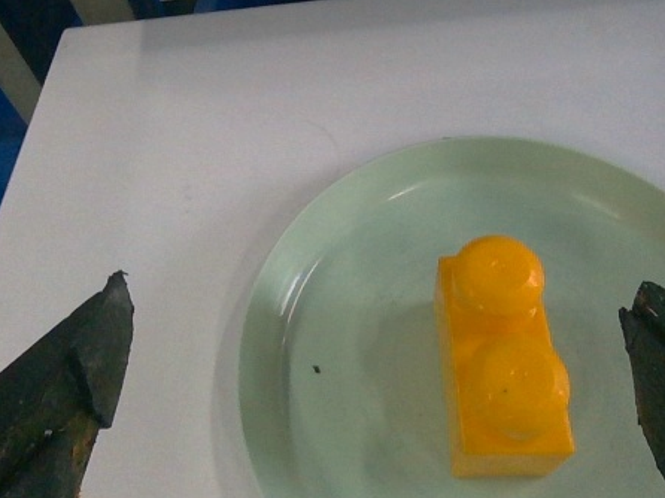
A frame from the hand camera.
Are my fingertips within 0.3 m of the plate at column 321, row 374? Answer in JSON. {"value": true}
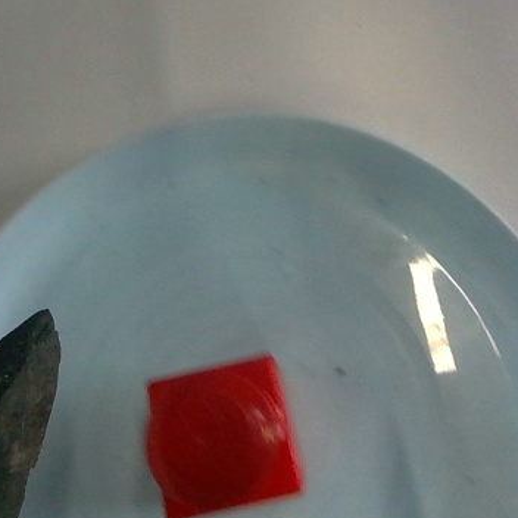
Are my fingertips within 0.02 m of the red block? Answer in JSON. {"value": false}
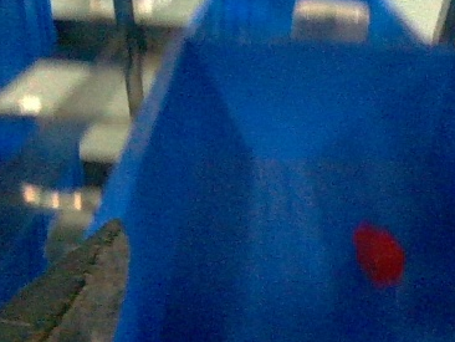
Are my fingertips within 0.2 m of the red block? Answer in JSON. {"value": false}
